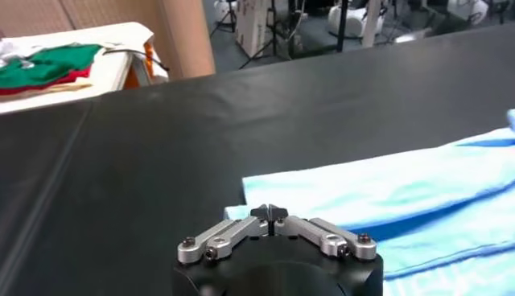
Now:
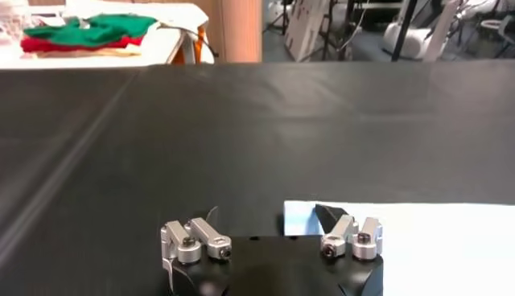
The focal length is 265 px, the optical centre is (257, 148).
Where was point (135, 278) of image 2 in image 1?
[125, 283]
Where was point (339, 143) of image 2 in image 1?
[280, 139]
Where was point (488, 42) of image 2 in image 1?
[420, 12]
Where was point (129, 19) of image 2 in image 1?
[73, 50]
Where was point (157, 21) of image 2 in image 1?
[102, 47]
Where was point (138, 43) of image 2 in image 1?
[87, 75]
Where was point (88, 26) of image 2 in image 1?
[32, 65]
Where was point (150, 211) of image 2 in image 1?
[127, 227]
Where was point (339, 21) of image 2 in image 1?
[284, 10]
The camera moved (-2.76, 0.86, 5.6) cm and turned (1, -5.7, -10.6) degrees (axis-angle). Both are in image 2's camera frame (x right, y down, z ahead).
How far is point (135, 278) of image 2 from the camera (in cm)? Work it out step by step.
In image 1: (125, 283)
Lens distortion: small
Without the rotation = (125, 283) rotated by (-1, 5.7, 10.6) degrees = (134, 259)
Shift in y = 259 - 278 = -19 px
Pixels from centre = 259 - 148 = 111 px
Depth = (focal length · move down - pixels from centre · move ahead) / shift = (265 · 0.86 - 111 · 5.6) / (-19) = (227.9 - 621.6) / (-19) = -393.7 / (-19) = 20.7 cm
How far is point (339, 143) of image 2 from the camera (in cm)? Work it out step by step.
In image 1: (280, 139)
Lens distortion: small
Without the rotation = (280, 139) rotated by (-1, 5.7, 10.6) degrees = (308, 150)
Shift in x = 308 - 339 = -31 px
Pixels from centre = 308 - 257 = 51 px
Depth = (focal length · move right - pixels from centre · move ahead) / shift = (265 · (-2.76) - 51 · 5.6) / (-31) = (-731.4 - 285.6) / (-31) = -1017 / (-31) = 32.8 cm
